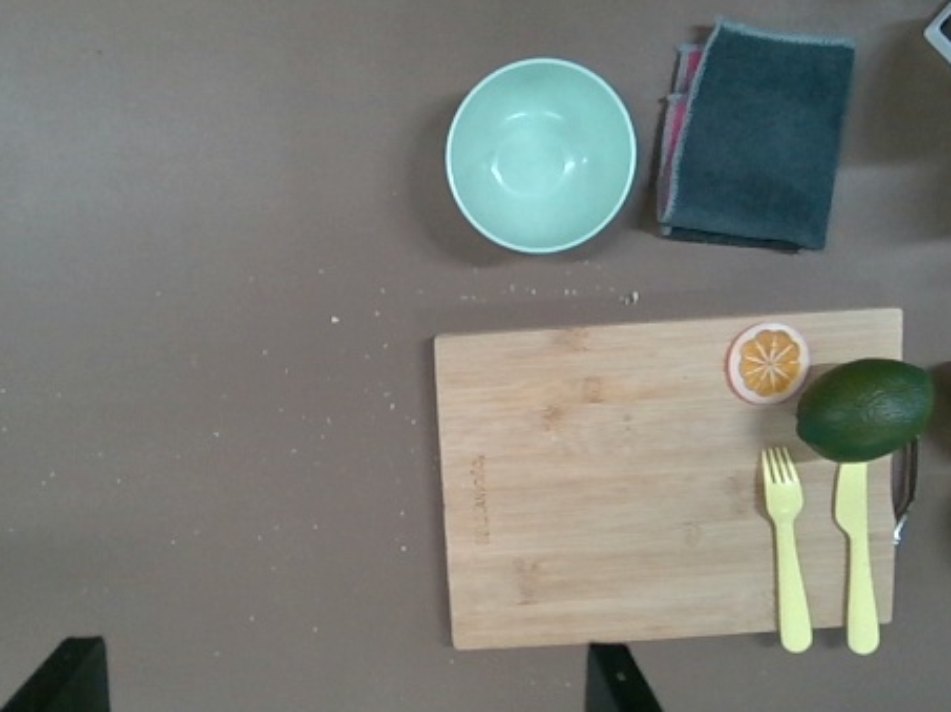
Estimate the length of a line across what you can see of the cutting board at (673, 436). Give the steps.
Physical size ≈ 23.7 cm
Endpoints: (666, 321), (686, 635)
Size in pixels = √((686 - 666)² + (635 - 321)²) = 315 px
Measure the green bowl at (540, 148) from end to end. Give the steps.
Physical size ≈ 12.2 cm
Endpoints: (540, 59), (540, 253)
Size in pixels = 253 - 59 = 194 px
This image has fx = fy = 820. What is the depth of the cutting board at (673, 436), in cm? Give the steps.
Depth = focal length × physical size / size in pixels = 820 × 23.7 / 315 = 61.7 cm
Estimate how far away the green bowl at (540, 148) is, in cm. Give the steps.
Depth = focal length × physical size / size in pixels = 820 × 12.2 / 194 = 51.6 cm
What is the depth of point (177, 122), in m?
0.565
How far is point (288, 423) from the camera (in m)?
0.598
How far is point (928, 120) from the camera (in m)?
0.555
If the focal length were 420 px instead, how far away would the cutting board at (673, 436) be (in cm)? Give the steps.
Depth = focal length × physical size / size in pixels = 420 × 23.7 / 315 = 31.6 cm
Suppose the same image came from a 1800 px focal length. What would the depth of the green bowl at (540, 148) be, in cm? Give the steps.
Depth = focal length × physical size / size in pixels = 1800 × 12.2 / 194 = 113.2 cm
